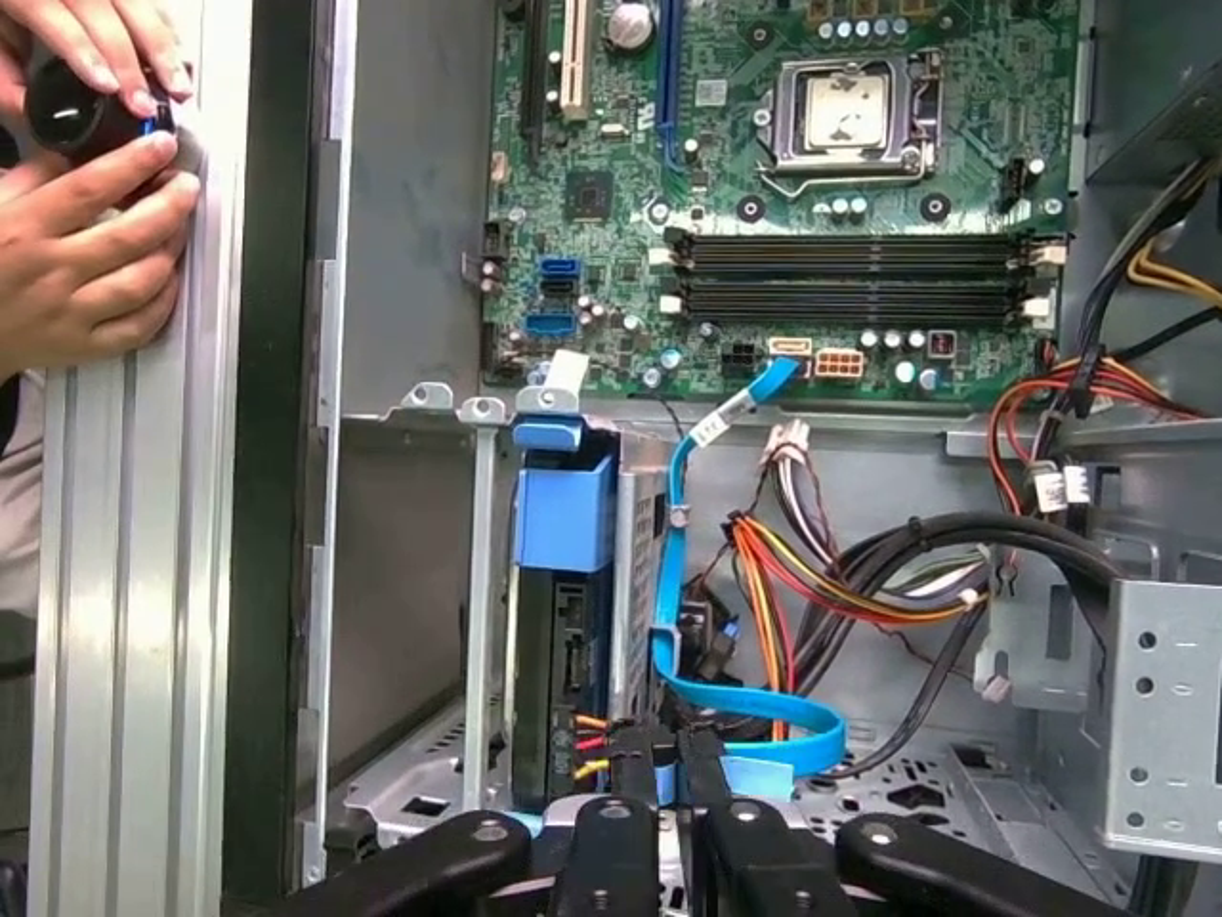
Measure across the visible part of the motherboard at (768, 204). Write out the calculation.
True size: about 24.9 cm
Opposite edges: (489, 204), (1070, 204)
Size in pixels = 1070 - 489 = 581 px
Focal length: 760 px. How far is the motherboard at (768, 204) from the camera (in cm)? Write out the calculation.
Distance = focal length * true size / size in pixels = 760 * 24.9 / 581 = 32.6 cm
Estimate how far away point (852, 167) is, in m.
0.316
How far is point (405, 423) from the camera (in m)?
0.241
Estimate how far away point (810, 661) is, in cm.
27.6
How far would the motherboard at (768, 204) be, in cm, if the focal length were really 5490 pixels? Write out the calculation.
Distance = focal length * true size / size in pixels = 5490 * 24.9 / 581 = 235.3 cm
